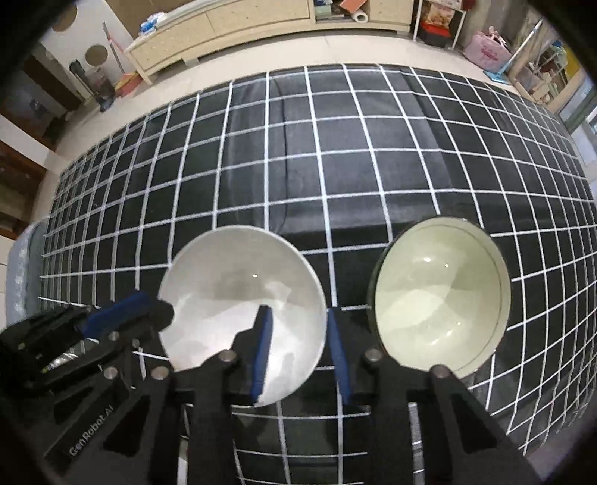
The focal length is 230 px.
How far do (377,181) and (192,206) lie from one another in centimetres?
20.3

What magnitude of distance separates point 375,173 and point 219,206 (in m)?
0.167

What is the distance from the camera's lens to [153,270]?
229 millimetres

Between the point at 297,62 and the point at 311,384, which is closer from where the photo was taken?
the point at 311,384

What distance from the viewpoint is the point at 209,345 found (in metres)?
0.158

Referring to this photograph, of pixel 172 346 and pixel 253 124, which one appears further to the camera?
pixel 253 124

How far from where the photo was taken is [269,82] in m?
0.262

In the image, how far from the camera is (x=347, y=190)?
0.704 feet

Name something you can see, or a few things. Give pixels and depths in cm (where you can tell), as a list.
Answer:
- plain white bowl [238,283]: 17.7 cm
- patterned bowl [440,298]

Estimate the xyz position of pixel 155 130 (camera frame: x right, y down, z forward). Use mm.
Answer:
(-237, -205, 283)

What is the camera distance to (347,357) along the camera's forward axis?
0.081 meters

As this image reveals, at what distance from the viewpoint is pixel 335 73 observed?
0.250 m

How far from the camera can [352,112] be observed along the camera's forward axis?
0.232 metres

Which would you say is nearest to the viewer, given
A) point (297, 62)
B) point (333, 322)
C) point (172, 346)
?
point (333, 322)

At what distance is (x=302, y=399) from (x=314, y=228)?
0.535ft

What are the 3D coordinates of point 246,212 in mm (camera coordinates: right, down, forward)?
(-52, -42, 226)

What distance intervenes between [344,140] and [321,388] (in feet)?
0.829

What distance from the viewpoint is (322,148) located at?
0.227 meters
